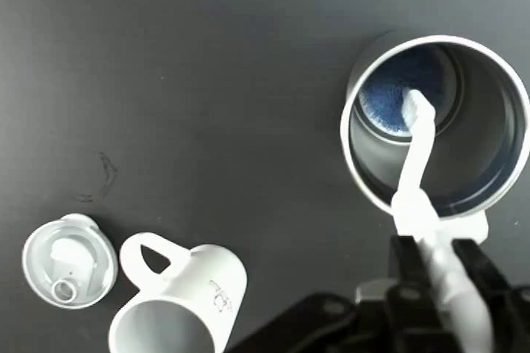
If this photo were rotated 180 degrees, would the translucent lid near (68, 255) end up to the left or right of the white mug near (170, 329)? Answer in JSON.

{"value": "right"}

If the image were rotated 180 degrees in its own plane, which side of the translucent lid near (68, 255) would the white mug near (170, 329) be on, left or right? Answer in JSON.

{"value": "left"}

